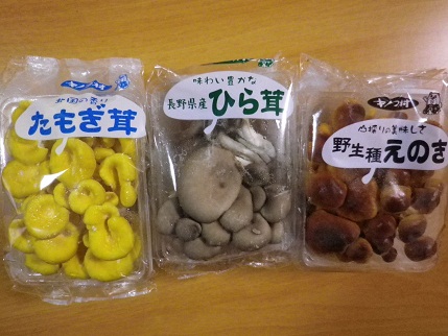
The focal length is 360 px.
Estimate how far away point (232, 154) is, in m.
0.282
